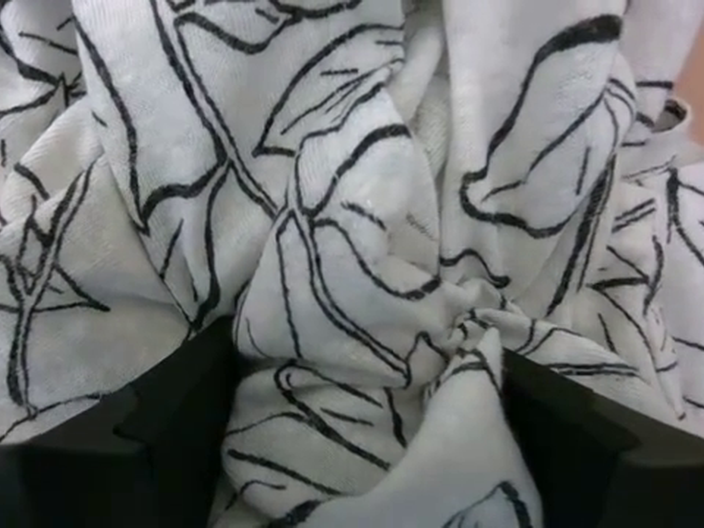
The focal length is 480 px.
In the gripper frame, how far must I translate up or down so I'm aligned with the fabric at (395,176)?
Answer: Roughly 4.2 cm up.
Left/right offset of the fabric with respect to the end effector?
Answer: Something like 0.6 cm to the right.
